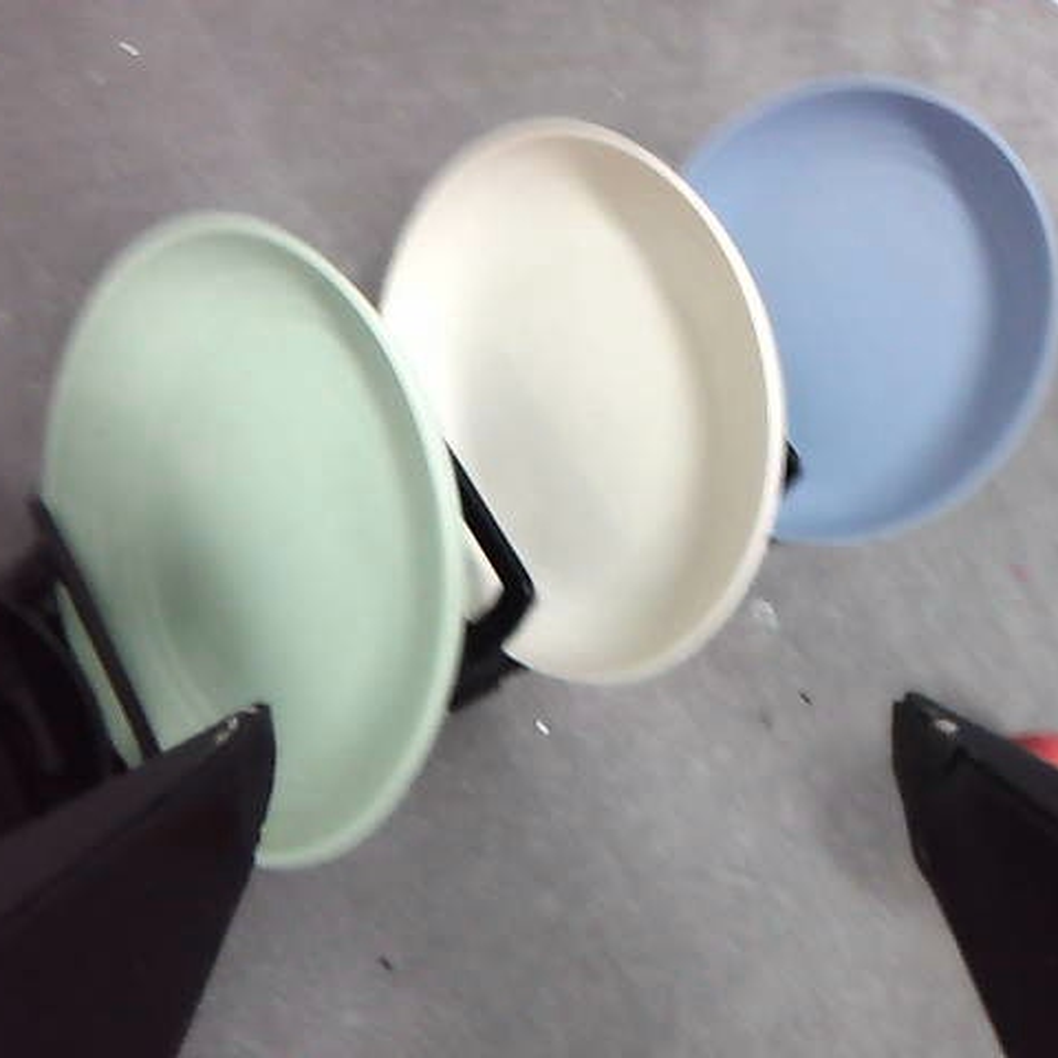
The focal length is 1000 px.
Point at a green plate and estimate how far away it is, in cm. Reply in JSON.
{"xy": [247, 490], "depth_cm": 34.9}
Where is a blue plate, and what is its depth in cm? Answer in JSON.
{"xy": [889, 230], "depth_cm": 44.6}
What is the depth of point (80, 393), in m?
0.366
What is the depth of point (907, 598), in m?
0.518
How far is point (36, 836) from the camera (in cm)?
9.4
